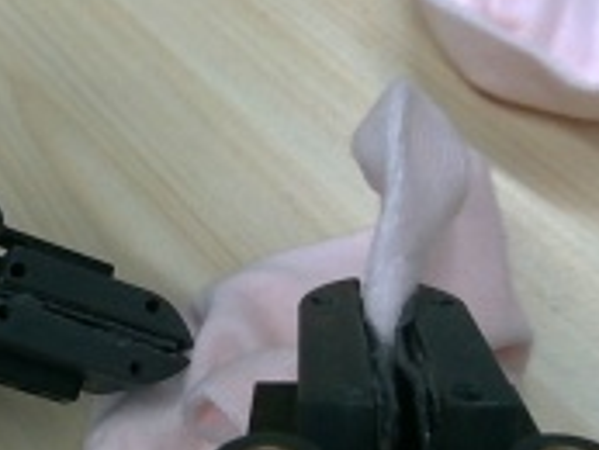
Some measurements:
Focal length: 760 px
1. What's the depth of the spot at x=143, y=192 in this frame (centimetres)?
19.5 centimetres
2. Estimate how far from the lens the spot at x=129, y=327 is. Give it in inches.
5.9 inches
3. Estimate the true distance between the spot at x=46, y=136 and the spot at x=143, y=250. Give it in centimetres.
4.9 centimetres
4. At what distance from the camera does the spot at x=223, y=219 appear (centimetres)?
18.7 centimetres
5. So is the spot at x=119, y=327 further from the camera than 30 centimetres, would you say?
no
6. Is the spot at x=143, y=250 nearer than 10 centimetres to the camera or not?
no
